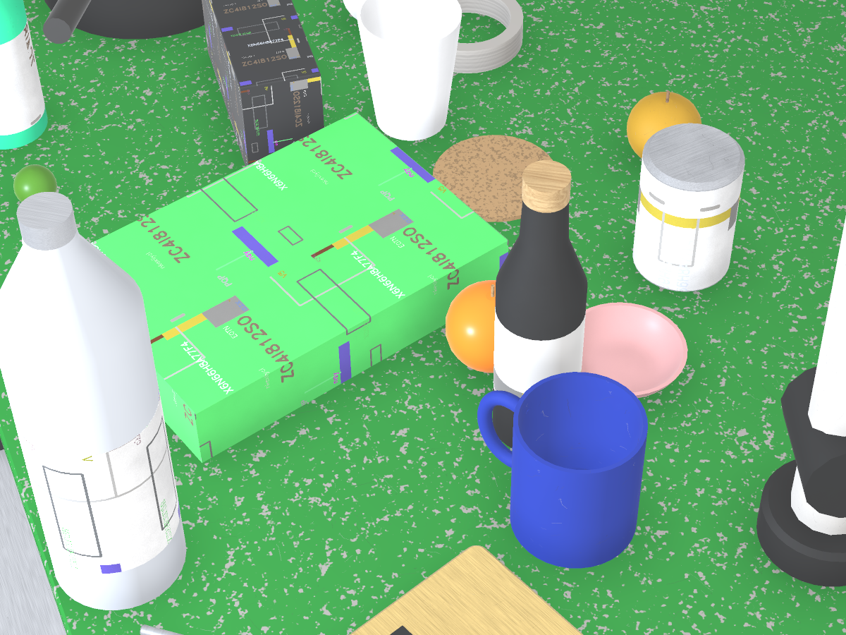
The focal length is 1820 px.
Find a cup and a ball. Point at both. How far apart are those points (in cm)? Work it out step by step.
Cup: at (409, 68), depth ~ 143.5 cm
Ball: at (34, 181), depth ~ 142.6 cm
Gap in the image plane ~ 30.8 cm
Depth gap = 143.5 - 142.6 = 0.9 cm
Distance = sqrt(gap in the image plane**2 + depth gap**2) = sqrt(30.8**2 + 0.9**2) = 30.8 cm
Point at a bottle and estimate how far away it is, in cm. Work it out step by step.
Position in the image: (89, 413)
Edges: (12, 413), (158, 387)
Size in the image = sqrt((158 - 12)**2 + (413 - 387)**2) = 148 px
True size ~ 8.6 cm
Depth = focal length * true size / size in the image = 1820 * 8.6 / 148 = 105.8 cm
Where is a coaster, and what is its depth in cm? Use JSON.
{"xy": [488, 173], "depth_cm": 146.5}
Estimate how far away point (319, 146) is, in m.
1.417
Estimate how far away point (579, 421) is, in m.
1.217
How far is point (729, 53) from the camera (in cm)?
157.7
